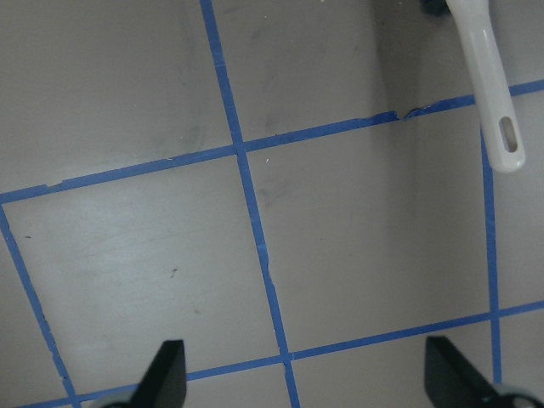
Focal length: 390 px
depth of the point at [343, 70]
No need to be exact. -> It's about 36 centimeters away.
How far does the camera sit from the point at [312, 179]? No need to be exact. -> Maybe 39 centimeters.
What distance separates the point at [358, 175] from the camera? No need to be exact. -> Close to 39 centimeters.
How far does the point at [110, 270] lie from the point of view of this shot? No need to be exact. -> 41 centimeters, roughly.
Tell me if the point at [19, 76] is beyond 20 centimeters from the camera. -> yes
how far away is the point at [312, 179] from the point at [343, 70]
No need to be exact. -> Somewhere around 11 centimeters.
